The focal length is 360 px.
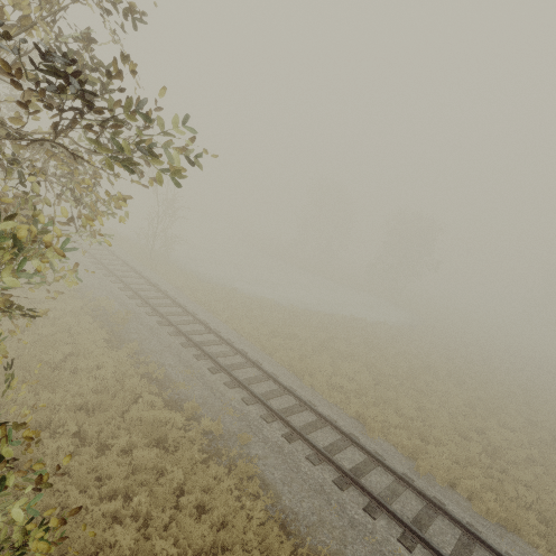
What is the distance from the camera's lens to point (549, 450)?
1607 centimetres

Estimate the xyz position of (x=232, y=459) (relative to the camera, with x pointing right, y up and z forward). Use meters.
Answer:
(-1.20, -4.89, 9.59)

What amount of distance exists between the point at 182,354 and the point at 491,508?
37.1ft

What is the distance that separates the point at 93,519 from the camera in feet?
23.7

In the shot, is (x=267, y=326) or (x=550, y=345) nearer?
(x=267, y=326)

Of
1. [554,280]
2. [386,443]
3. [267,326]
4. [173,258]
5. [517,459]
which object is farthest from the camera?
[554,280]

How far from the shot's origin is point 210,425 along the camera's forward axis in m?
10.3

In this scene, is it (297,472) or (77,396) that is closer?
(297,472)

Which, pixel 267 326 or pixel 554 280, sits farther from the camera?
pixel 554 280

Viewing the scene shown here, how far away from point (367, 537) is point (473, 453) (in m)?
7.53

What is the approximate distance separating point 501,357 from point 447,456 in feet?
75.0

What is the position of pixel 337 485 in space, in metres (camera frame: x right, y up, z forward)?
(1.59, -5.50, 9.20)

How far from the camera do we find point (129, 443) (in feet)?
31.0

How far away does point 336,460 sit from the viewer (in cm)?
1026

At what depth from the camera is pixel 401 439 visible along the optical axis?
12.2m

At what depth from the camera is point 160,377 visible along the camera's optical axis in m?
12.1

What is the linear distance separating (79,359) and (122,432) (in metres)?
4.01

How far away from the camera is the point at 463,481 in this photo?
1136 centimetres

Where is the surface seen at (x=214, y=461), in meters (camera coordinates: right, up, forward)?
(-1.62, -4.76, 9.25)

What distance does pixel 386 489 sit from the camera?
956 cm

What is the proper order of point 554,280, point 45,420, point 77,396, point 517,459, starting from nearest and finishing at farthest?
point 45,420 < point 77,396 < point 517,459 < point 554,280
